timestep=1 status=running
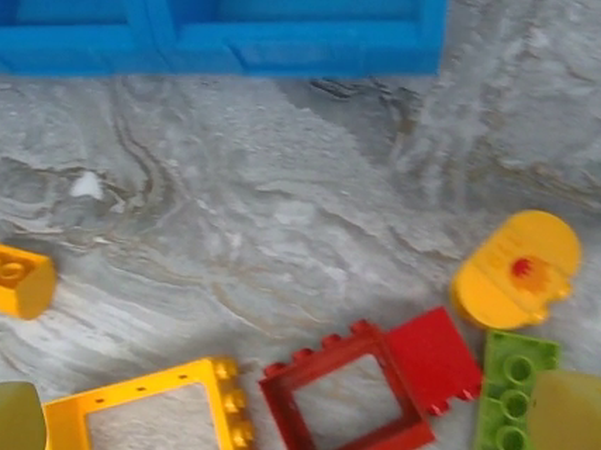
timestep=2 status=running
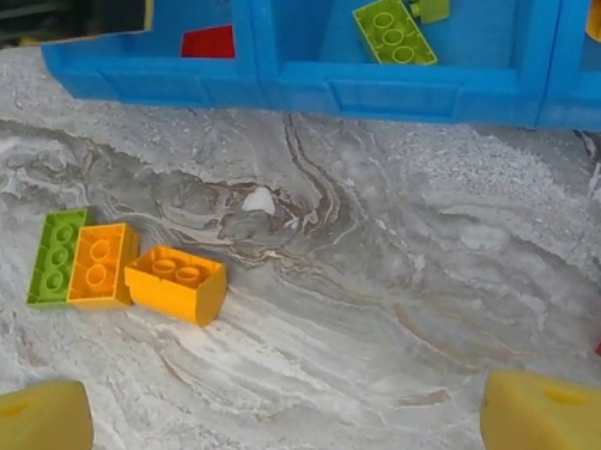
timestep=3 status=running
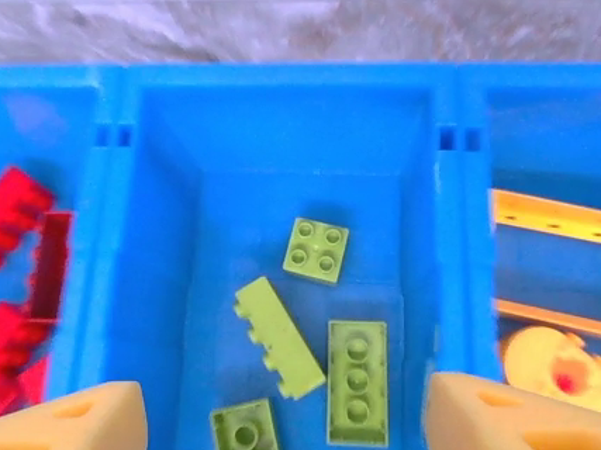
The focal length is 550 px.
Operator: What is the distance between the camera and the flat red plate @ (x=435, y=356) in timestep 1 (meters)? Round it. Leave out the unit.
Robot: 0.26
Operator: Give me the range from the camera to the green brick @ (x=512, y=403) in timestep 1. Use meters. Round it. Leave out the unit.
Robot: 0.26
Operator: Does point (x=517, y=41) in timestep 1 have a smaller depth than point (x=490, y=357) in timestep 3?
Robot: no
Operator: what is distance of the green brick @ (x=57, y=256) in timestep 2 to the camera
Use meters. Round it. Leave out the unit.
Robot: 0.34
